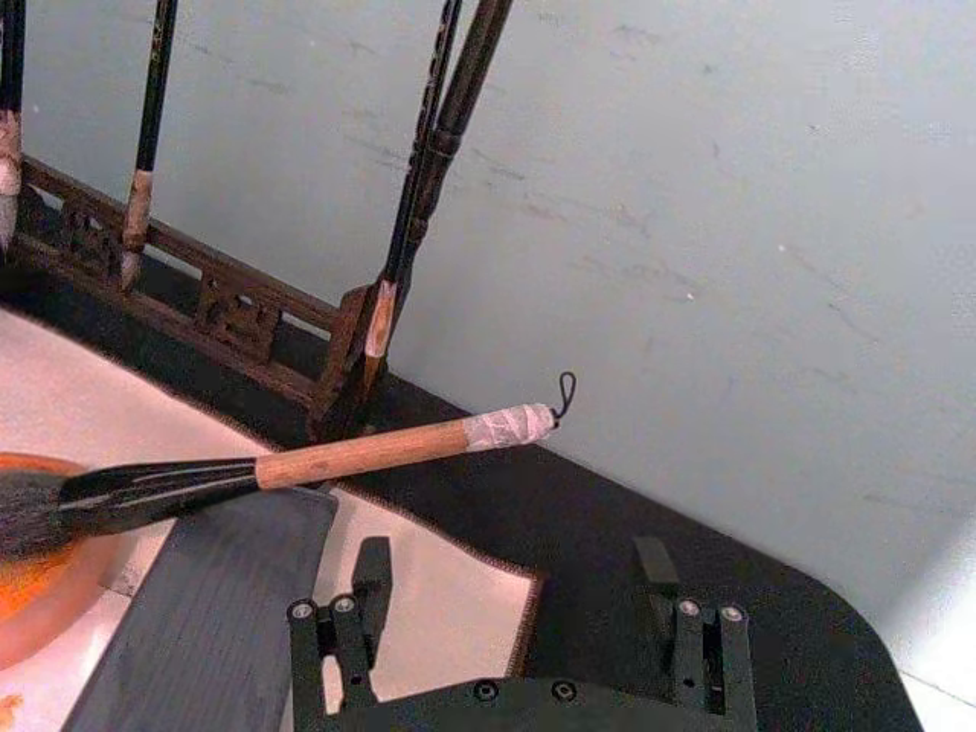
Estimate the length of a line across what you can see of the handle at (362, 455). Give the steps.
Real span ~ 11.2 cm
Edge pixels: (257, 476), (553, 418)
Span in the image = sqrt((553 - 257)**2 + (476 - 418)**2) = 302 px
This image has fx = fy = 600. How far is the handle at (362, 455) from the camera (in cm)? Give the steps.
Depth = focal length * real span / span in the image = 600 * 11.2 / 302 = 22.3 cm
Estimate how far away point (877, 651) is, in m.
0.400
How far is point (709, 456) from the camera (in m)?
0.448
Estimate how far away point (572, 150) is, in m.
0.400
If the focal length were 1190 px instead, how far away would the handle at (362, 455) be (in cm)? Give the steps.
Depth = focal length * real span / span in the image = 1190 * 11.2 / 302 = 44.1 cm
